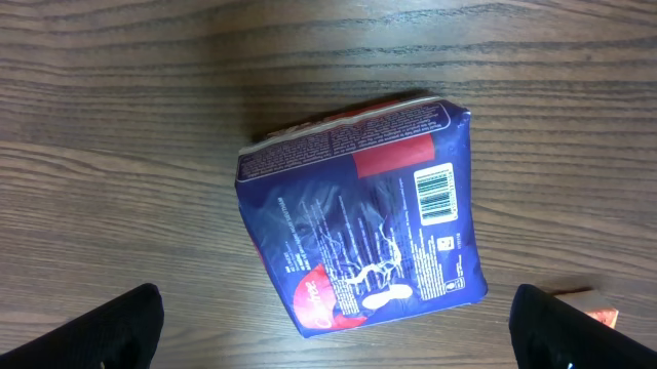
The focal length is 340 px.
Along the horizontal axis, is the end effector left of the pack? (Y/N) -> Y
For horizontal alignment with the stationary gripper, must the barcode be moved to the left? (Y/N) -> Y
